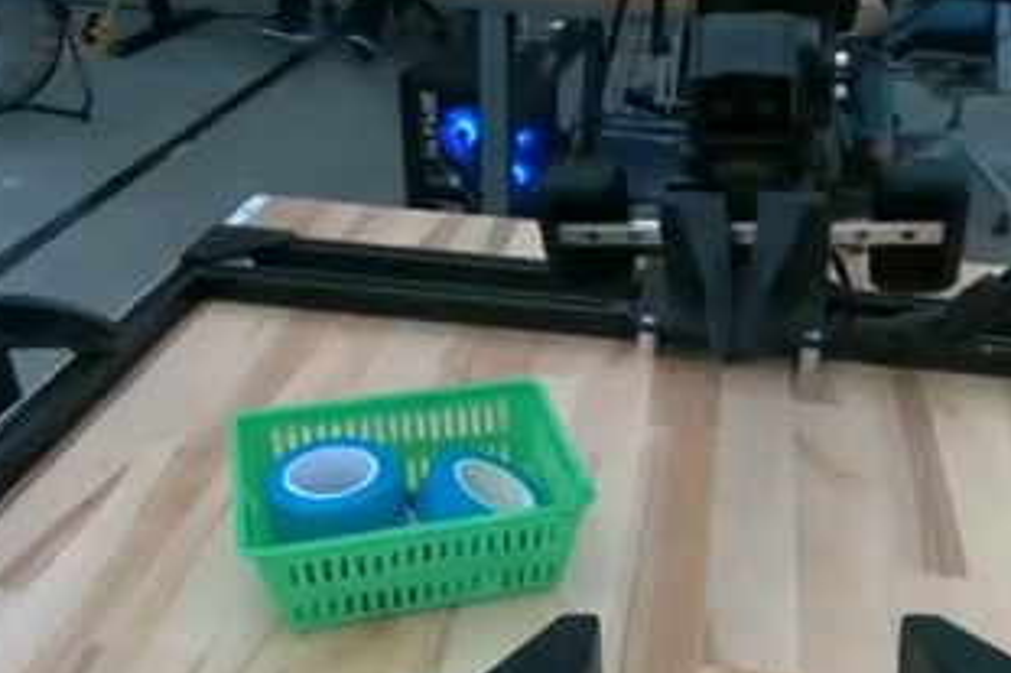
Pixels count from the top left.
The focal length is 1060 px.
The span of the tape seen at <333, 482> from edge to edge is 5.9 cm.
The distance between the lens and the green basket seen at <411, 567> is 45.9 cm.
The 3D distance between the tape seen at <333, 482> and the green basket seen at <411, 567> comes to 6.0 cm.
